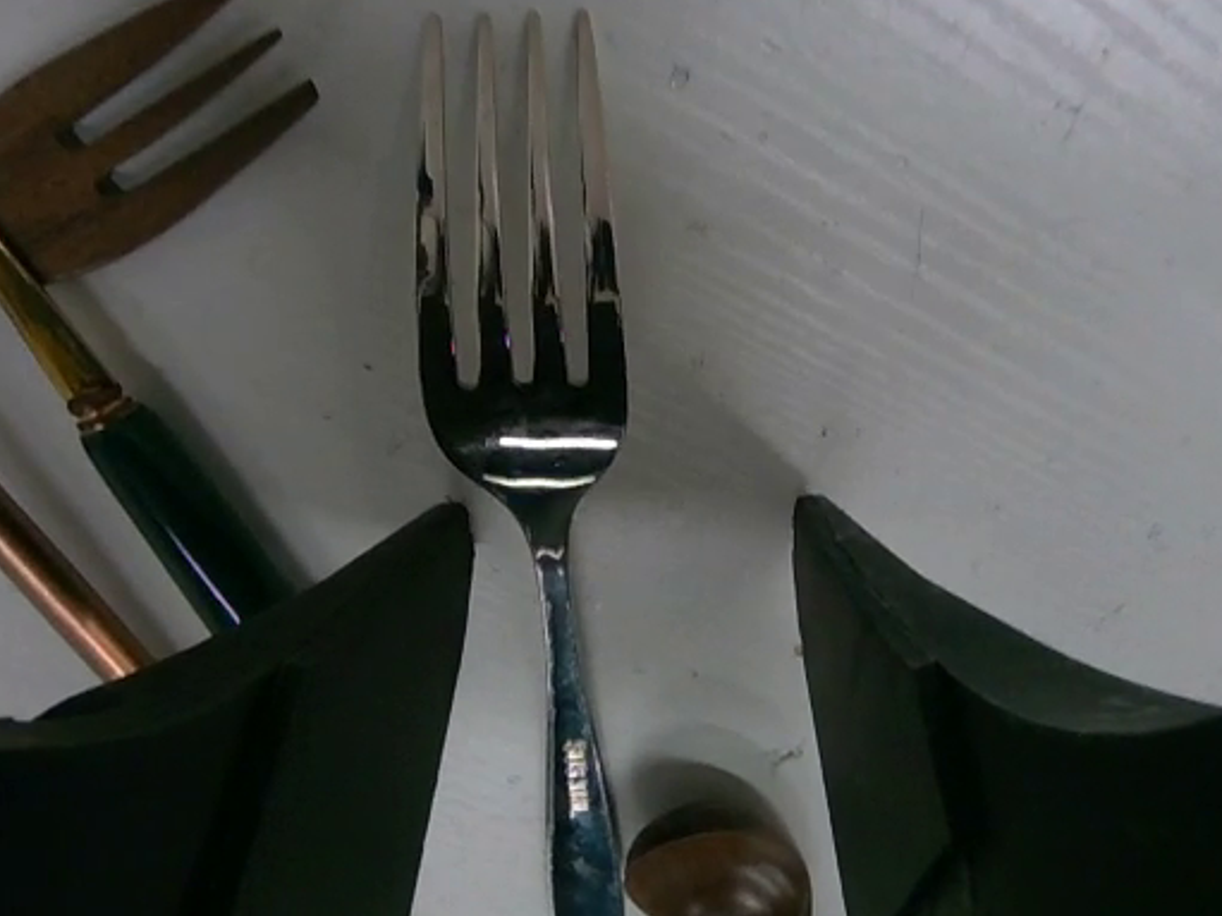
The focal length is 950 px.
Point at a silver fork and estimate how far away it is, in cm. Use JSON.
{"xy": [534, 443], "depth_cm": 13.3}
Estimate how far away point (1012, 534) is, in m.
0.155
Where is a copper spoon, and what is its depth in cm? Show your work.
Position in the image: (716, 874)
Edge pixels: (627, 884), (809, 884)
Size in pixels = 809 - 627 = 182 px
Real size: about 3.4 cm
Distance = focal length * real size / size in pixels = 950 * 3.4 / 182 = 17.7 cm
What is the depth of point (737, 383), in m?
0.141
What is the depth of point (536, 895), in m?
0.191
